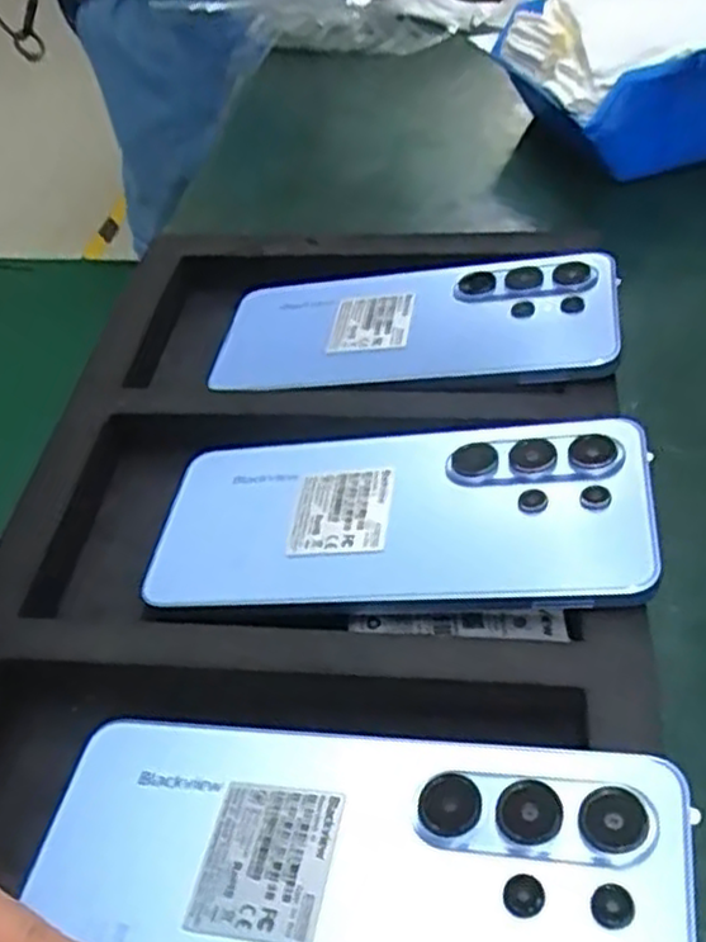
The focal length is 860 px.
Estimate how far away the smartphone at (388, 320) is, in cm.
36.8
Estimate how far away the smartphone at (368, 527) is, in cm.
29.7
